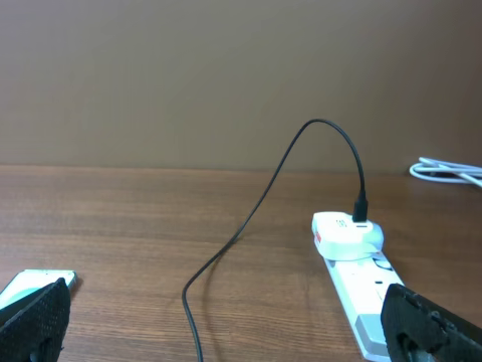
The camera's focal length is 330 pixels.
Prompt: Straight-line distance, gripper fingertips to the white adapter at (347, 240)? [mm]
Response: 277

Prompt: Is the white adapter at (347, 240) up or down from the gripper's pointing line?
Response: down

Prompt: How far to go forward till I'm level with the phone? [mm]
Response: 201

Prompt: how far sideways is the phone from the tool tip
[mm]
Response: left by 212

